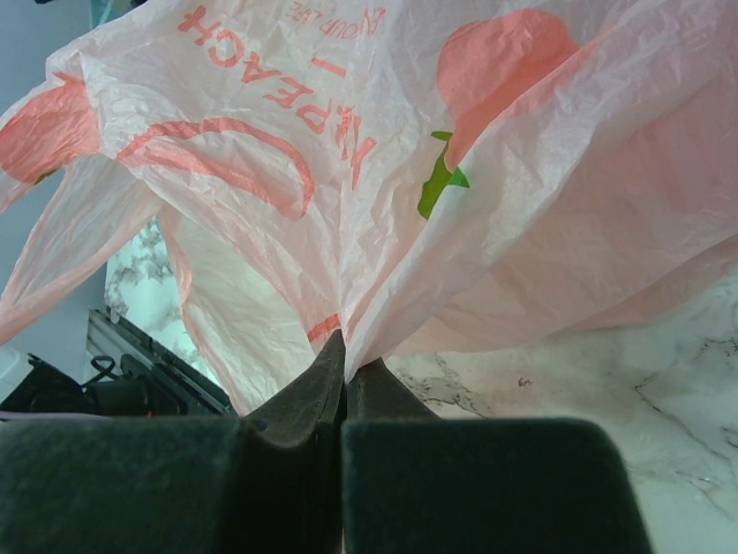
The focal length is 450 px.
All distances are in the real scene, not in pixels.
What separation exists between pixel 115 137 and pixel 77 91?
0.142 ft

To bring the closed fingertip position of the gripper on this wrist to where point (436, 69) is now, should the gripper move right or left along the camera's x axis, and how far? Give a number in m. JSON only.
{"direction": "right", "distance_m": 0.023}

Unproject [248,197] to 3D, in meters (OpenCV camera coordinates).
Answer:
(-0.045, -0.029, 0.163)

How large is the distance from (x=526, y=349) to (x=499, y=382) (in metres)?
0.02

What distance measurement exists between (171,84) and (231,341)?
24.7 cm

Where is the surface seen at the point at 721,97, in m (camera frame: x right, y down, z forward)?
(0.124, -0.065, 0.159)

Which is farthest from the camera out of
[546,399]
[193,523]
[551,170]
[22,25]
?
[22,25]

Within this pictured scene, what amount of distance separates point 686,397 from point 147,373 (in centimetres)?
55.5

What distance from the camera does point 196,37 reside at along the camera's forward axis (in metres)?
0.19

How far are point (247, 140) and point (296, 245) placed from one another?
0.04 metres

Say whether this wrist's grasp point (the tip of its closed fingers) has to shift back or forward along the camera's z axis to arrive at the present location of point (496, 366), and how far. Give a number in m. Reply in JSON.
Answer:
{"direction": "forward", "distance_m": 0.085}

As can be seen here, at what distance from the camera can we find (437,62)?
4.81 inches

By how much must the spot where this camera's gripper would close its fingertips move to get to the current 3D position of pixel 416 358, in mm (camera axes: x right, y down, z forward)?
(33, 27, 121)

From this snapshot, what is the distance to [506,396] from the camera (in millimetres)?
229

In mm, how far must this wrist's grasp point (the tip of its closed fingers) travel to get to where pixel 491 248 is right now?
62

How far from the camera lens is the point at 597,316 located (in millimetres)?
199

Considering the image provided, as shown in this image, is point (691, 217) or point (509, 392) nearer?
point (691, 217)

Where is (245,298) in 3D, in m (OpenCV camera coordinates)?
(-0.106, 0.016, 0.378)

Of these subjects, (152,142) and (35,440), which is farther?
(152,142)

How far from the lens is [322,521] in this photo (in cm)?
6.5

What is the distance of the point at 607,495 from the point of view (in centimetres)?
3.0

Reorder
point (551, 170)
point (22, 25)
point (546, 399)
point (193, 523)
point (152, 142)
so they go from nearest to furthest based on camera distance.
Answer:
point (193, 523), point (551, 170), point (152, 142), point (546, 399), point (22, 25)

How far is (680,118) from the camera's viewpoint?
0.16 meters

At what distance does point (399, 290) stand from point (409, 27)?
77mm

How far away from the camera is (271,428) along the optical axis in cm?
7.3

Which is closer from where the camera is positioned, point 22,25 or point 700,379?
point 700,379

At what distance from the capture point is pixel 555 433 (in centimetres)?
3.3
